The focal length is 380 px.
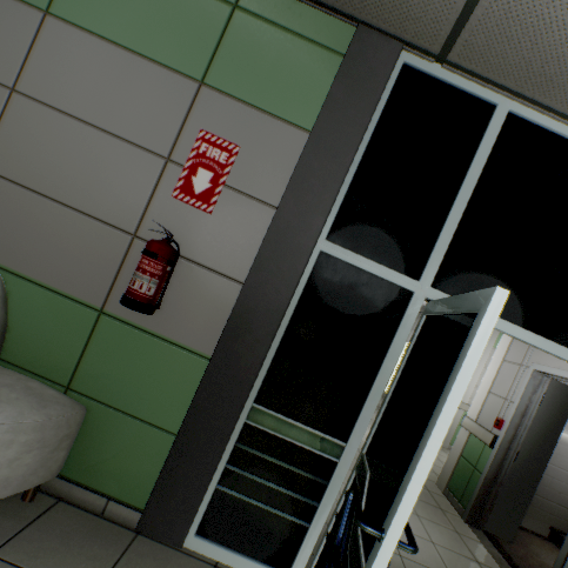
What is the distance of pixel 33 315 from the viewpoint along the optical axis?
2353 mm

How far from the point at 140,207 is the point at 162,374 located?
3.32ft

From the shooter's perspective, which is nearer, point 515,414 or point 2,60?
point 2,60

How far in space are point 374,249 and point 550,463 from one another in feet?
17.0

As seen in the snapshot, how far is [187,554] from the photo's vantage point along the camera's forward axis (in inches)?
85.2

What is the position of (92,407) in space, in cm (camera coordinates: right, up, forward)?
(-115, -75, 230)

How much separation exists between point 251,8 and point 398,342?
219 centimetres

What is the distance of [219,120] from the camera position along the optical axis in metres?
2.38

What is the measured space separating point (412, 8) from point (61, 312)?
2592 millimetres

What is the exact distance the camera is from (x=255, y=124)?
7.75ft

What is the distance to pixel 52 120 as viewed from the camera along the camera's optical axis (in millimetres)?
2426

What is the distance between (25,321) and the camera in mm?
2354

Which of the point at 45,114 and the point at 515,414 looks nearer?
the point at 45,114

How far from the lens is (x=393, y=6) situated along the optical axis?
2.10m

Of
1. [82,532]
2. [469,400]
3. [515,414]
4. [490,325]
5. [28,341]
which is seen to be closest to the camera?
[490,325]

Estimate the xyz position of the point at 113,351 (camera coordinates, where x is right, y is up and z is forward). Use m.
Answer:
(-1.02, -0.41, 2.31)

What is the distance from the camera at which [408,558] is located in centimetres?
304

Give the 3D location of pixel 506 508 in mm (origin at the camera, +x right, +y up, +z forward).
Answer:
(2764, -2793, 4294)

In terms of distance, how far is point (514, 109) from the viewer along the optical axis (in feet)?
7.52

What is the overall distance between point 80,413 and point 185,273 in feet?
3.25

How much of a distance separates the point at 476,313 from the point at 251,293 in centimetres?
127

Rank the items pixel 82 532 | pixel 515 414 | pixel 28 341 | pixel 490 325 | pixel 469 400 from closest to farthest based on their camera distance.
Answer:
pixel 490 325, pixel 82 532, pixel 28 341, pixel 515 414, pixel 469 400

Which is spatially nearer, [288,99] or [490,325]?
[490,325]
